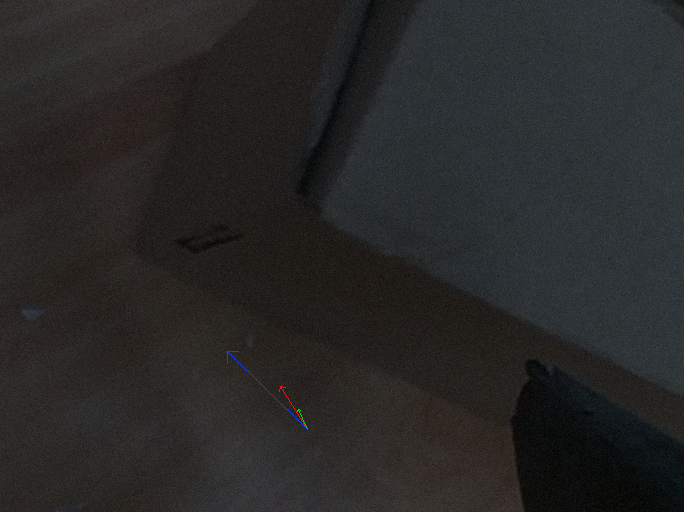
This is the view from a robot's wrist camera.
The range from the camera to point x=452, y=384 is 8.5 inches.
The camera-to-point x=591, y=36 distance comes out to 5.6 inches.
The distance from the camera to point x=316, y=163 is 5.4 inches.
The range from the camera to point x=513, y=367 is 6.9 inches.
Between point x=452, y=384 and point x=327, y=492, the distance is 1.4 inches.
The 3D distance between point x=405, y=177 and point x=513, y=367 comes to 2.2 inches.
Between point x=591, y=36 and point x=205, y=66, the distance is 4.0 inches.
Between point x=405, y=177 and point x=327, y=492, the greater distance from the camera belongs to point x=327, y=492.
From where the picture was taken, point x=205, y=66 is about 8.7 inches away.
